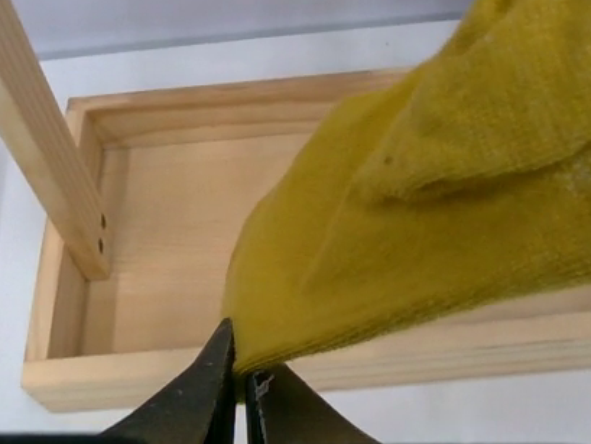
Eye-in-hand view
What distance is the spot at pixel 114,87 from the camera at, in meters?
0.525
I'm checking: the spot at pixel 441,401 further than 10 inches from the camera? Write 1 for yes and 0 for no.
1
